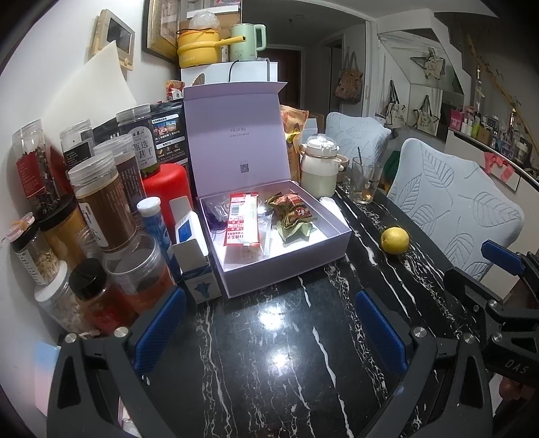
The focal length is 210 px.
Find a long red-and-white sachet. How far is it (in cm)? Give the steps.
Location: (241, 226)
Edge pixels: (227, 219), (257, 219)
Size in the image = 257 − 227 = 30 px
Physical size ≈ 5.4 cm
Depth = focal length × physical size ÷ size in the image = 210 × 5.4 ÷ 30 = 37.8 cm
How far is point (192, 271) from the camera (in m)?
0.245
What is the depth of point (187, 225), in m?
0.298
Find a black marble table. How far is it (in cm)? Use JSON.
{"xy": [270, 354], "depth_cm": 22.4}
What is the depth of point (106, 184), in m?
0.160
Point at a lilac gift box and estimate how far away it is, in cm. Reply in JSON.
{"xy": [286, 266], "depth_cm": 30.6}
